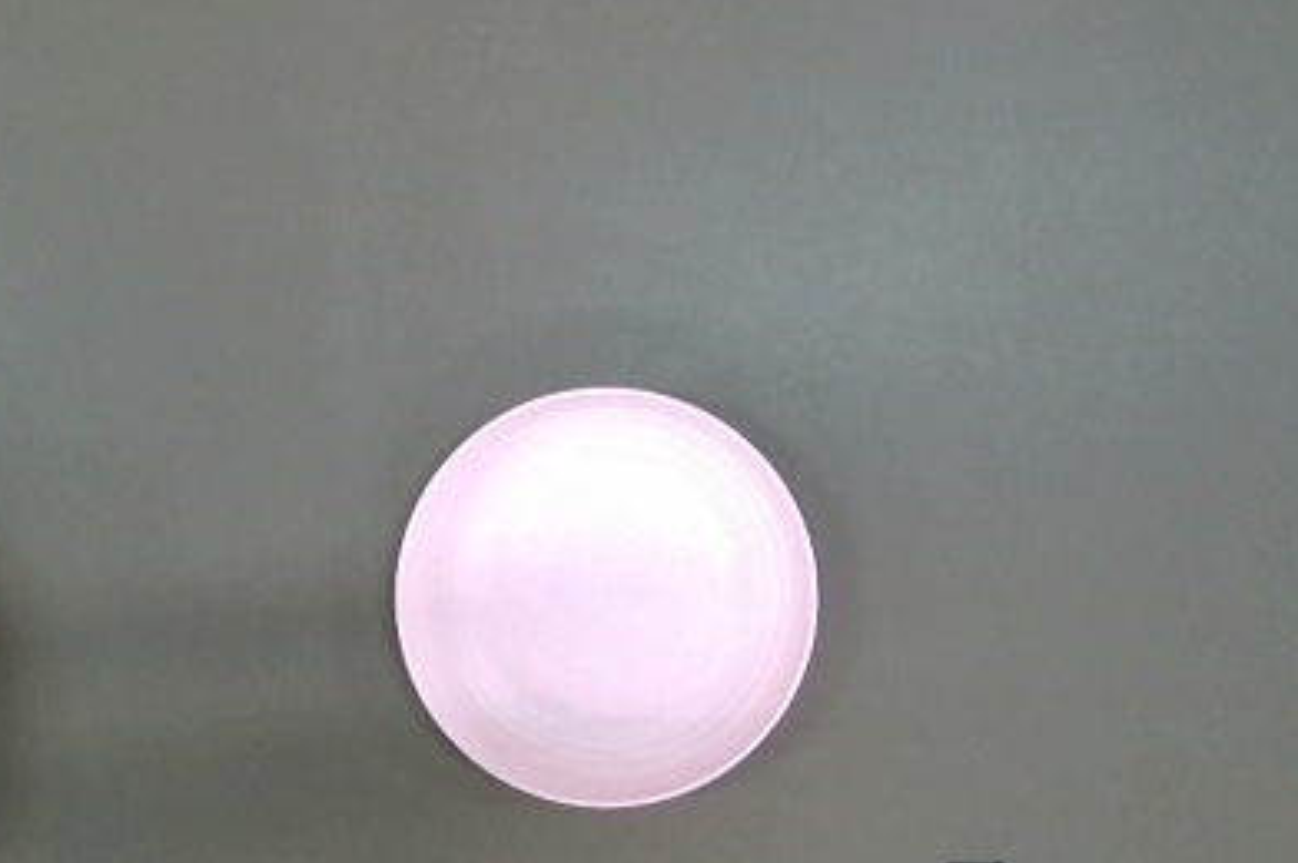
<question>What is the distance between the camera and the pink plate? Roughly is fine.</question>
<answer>From where the picture was taken, the pink plate is about 62 centimetres away.</answer>
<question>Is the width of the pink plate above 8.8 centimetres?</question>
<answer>yes</answer>
